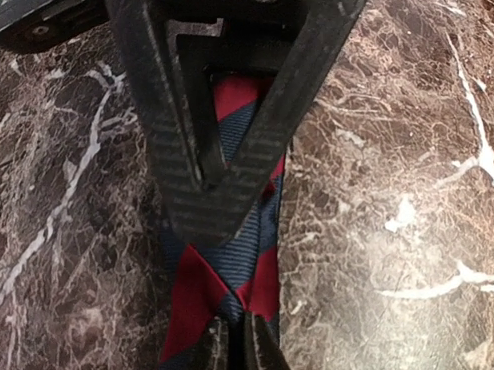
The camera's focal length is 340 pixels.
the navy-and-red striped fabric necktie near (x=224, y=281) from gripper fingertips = 15 mm
